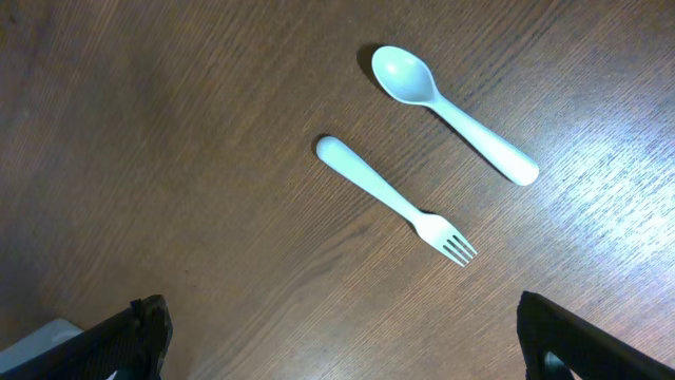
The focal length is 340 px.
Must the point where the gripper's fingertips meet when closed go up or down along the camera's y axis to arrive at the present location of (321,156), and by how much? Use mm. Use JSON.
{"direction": "up", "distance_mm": 61}

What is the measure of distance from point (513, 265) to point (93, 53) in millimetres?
407

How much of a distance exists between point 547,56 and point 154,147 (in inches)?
13.04

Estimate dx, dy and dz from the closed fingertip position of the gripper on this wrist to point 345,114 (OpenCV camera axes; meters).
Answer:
(0.009, -0.095, 0.186)

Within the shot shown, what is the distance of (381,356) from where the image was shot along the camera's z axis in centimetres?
34.1

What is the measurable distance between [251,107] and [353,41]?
99 mm

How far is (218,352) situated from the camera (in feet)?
1.182

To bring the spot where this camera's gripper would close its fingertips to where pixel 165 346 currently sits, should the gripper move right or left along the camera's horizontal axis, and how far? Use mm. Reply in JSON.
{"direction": "left", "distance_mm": 47}

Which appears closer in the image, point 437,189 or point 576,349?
point 576,349

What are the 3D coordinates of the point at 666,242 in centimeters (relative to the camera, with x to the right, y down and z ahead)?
(27.6, 4.5, 28.3)

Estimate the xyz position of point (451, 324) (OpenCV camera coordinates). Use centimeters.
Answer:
(11.1, 12.9, 32.3)

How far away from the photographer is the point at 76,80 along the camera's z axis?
29.6 centimetres

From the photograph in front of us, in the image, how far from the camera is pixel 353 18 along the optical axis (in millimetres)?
261

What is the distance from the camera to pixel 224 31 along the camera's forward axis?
0.895ft

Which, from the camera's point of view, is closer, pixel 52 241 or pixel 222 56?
pixel 222 56

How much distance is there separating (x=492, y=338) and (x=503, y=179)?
0.510ft

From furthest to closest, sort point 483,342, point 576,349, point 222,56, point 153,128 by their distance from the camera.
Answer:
point 483,342
point 153,128
point 222,56
point 576,349

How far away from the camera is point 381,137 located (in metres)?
0.283

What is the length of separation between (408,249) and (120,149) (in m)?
0.276

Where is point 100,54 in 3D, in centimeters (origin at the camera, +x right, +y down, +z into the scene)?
(-19.9, -11.4, 28.8)

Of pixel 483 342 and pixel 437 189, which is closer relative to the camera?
pixel 437 189

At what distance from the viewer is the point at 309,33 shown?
26.7 cm

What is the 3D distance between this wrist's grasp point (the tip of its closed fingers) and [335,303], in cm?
24.6

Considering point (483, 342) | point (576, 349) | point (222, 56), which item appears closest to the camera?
point (576, 349)

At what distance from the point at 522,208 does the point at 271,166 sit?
0.711 ft

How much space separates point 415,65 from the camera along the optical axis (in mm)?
257

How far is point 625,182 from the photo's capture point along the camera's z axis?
10.74 inches
